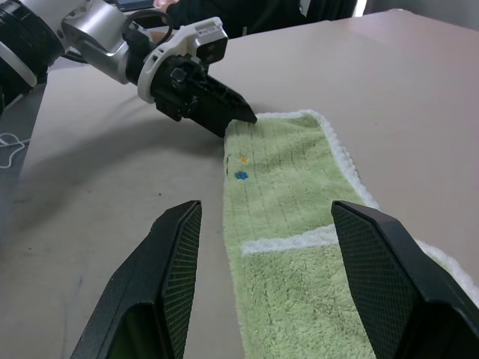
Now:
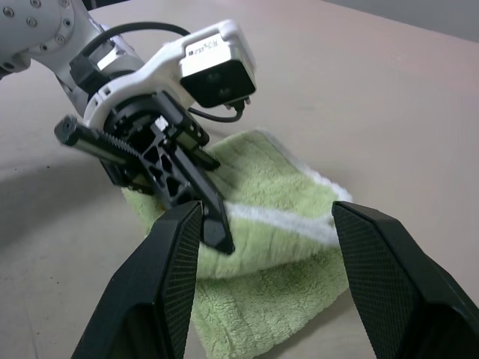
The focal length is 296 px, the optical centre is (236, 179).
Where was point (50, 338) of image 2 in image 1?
out of view
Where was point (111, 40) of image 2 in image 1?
moved
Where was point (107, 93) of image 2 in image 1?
moved
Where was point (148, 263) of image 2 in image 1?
on the gripper
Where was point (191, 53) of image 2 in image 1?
moved
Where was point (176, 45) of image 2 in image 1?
moved
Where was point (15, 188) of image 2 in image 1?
[124, 206]
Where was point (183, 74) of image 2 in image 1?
moved
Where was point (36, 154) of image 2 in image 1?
[152, 174]
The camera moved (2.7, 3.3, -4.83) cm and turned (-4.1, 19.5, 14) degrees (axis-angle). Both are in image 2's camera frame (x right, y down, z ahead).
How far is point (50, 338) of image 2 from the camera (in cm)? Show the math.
Same point in image 1: out of view, so can't triangulate
Depth by eye: about 18.3 cm
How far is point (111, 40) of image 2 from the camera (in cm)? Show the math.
Same point in image 1: it moved, so can't triangulate
Depth by eye: about 21.2 cm
